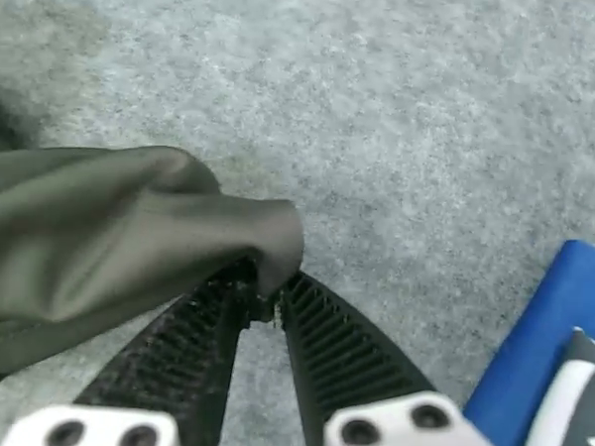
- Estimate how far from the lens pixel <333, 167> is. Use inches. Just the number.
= 6.2
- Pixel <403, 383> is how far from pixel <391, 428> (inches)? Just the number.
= 0.6
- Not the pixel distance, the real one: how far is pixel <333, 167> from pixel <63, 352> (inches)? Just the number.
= 4.2
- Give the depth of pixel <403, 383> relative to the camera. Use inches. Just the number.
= 3.5
